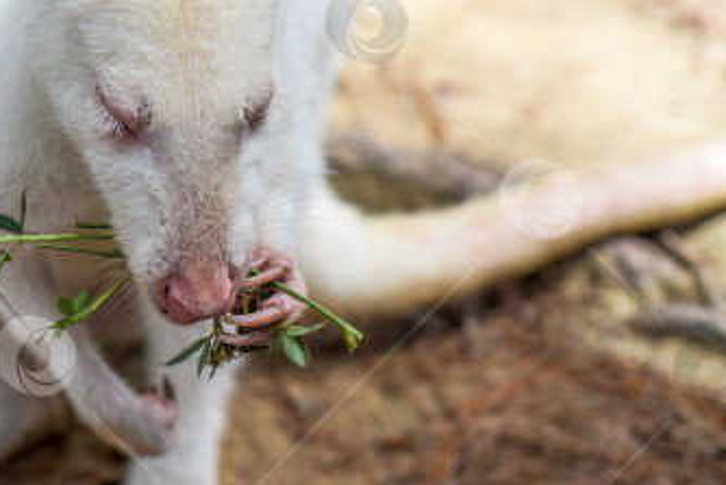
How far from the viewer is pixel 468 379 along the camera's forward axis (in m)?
3.35

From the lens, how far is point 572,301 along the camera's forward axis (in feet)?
11.5

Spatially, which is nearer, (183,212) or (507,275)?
(183,212)

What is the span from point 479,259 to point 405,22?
126cm

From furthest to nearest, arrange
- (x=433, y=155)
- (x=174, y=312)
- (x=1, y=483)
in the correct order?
(x=433, y=155)
(x=1, y=483)
(x=174, y=312)

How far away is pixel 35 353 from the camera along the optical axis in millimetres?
2410

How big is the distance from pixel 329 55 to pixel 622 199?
99 cm

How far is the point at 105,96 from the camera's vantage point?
190 centimetres

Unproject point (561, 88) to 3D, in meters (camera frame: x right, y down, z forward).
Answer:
(0.55, -0.43, 4.13)

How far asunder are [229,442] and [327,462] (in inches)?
8.5

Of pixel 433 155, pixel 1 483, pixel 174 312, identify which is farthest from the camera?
pixel 433 155

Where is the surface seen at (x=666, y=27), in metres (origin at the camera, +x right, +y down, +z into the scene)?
(0.90, -0.65, 4.50)

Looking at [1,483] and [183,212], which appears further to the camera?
[1,483]

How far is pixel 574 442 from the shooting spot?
317cm

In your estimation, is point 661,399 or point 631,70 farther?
point 631,70

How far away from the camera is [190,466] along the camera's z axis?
9.09ft

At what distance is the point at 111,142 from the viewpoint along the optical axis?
194 cm

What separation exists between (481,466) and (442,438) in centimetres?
11

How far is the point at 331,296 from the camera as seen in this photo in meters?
3.08

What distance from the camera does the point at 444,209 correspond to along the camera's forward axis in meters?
3.35

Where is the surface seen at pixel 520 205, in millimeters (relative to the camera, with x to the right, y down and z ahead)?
(354, -85, 3374)

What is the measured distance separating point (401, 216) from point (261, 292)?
1.20 metres

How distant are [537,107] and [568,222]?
742mm
